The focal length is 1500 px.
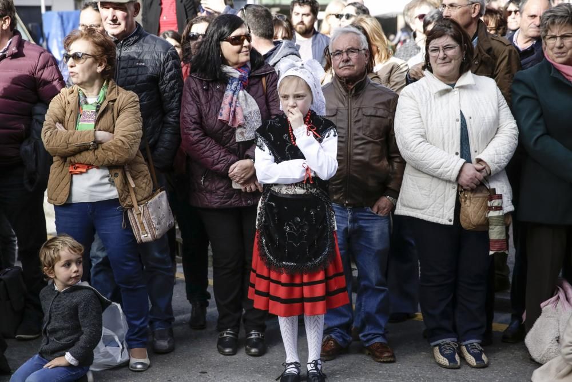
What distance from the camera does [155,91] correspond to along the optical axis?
1020cm

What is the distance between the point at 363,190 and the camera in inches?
377

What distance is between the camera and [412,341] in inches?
412

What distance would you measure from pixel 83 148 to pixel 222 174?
1.07 metres

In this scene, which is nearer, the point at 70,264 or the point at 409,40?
the point at 70,264

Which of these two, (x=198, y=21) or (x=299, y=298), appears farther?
(x=198, y=21)

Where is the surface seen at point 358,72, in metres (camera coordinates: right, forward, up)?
(0.46, 9.52, 0.75)

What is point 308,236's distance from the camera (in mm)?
8656

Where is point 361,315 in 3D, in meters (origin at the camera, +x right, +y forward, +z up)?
(0.50, 10.05, -0.83)

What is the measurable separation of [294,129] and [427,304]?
195 centimetres

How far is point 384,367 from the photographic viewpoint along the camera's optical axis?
31.3 ft

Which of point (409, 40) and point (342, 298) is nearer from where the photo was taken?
point (342, 298)

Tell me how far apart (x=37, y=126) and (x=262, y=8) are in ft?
9.42

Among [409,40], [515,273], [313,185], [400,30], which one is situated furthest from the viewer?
[400,30]

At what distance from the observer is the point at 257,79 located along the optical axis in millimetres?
10008

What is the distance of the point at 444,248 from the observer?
9445 millimetres

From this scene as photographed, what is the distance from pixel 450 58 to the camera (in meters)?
9.21

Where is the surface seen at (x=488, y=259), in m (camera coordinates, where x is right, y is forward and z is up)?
(1.27, 9.48, -0.43)

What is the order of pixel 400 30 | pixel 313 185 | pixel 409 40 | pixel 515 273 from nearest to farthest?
pixel 313 185 → pixel 515 273 → pixel 409 40 → pixel 400 30

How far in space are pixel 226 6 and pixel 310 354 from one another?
6.89 meters

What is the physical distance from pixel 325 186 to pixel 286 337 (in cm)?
95

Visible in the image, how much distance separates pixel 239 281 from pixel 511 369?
78.0 inches

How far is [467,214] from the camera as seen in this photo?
359 inches
